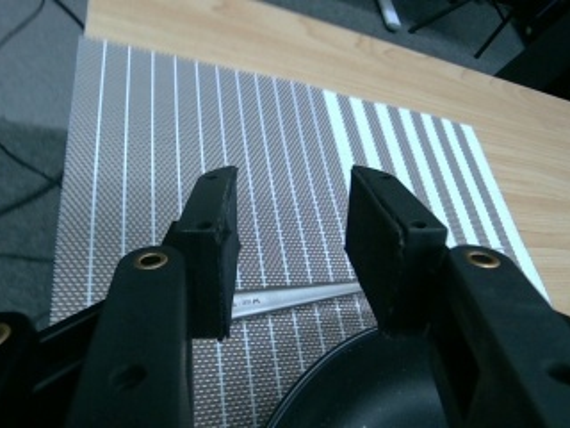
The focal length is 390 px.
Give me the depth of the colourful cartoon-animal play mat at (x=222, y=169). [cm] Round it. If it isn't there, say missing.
missing
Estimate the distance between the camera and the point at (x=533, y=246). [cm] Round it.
29
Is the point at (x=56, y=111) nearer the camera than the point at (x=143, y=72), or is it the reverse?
point at (x=143, y=72)
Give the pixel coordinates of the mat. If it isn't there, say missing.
(x=187, y=134)
